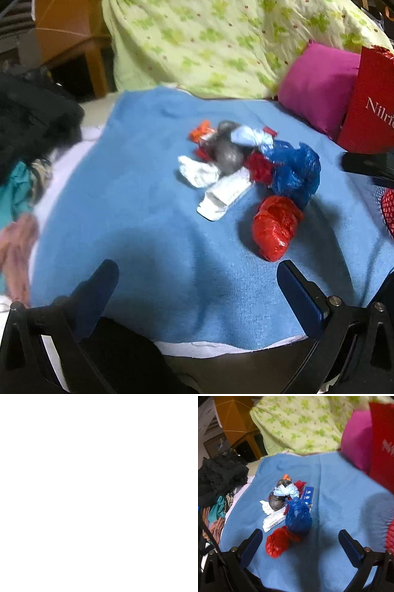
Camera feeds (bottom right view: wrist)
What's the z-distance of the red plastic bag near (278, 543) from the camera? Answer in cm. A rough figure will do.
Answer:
Approximately 20 cm
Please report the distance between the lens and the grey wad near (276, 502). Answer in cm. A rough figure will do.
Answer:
Approximately 29 cm
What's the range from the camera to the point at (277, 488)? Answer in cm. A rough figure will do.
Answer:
Approximately 29 cm
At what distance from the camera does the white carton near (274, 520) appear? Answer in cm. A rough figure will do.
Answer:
Approximately 28 cm
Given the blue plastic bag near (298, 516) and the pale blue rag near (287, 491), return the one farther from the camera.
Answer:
The pale blue rag
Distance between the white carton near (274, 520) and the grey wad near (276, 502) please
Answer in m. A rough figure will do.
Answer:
Approximately 0.06 m
